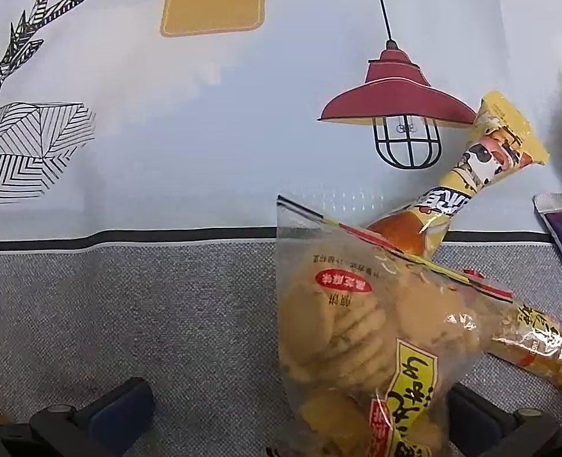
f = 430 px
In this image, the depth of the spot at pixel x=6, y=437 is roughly 7.3 cm.
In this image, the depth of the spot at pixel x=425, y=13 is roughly 20.5 cm.
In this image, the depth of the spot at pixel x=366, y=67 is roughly 19.6 cm.
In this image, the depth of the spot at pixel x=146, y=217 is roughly 16.4 cm.
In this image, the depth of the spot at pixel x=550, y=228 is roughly 15.9 cm.
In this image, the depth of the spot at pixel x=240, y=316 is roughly 14.4 cm.
